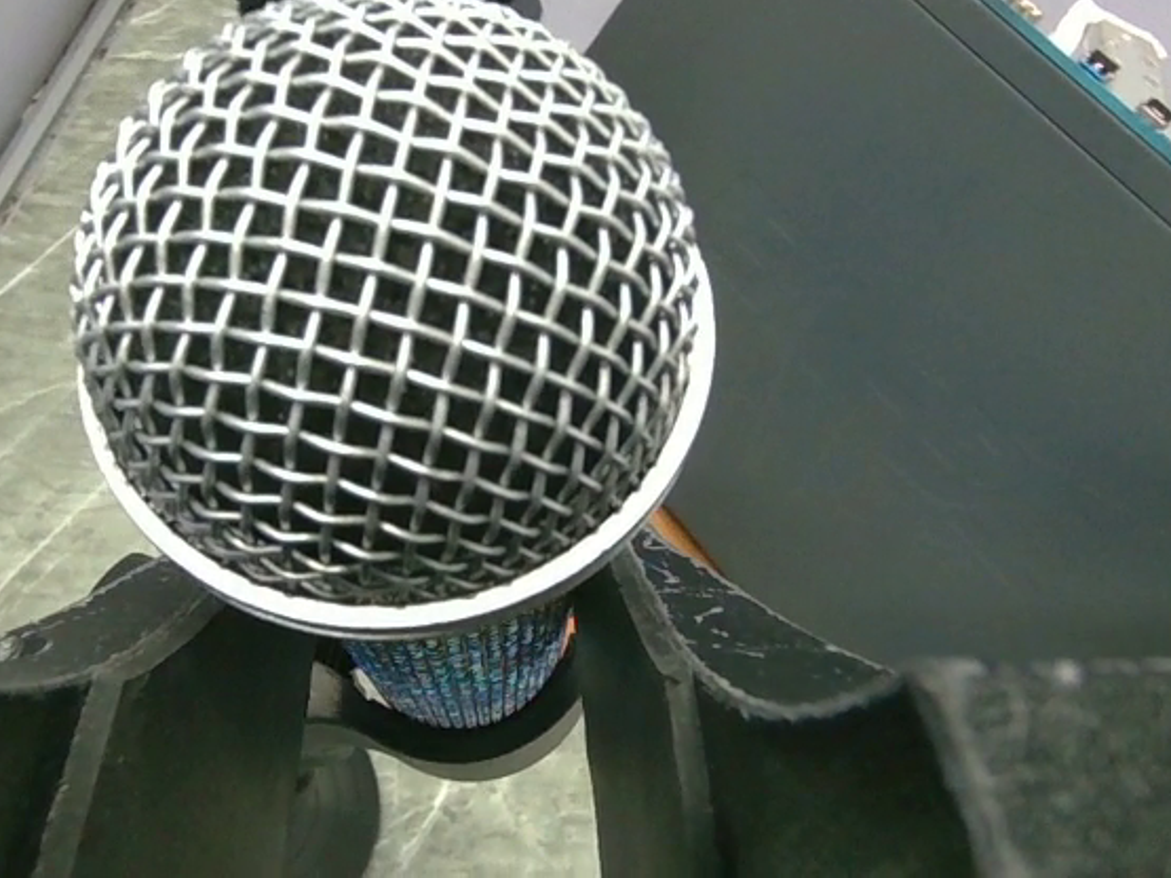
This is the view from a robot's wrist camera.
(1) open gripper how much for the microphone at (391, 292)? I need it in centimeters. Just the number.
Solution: 6.2
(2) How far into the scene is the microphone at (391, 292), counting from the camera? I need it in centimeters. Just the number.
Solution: 7.5
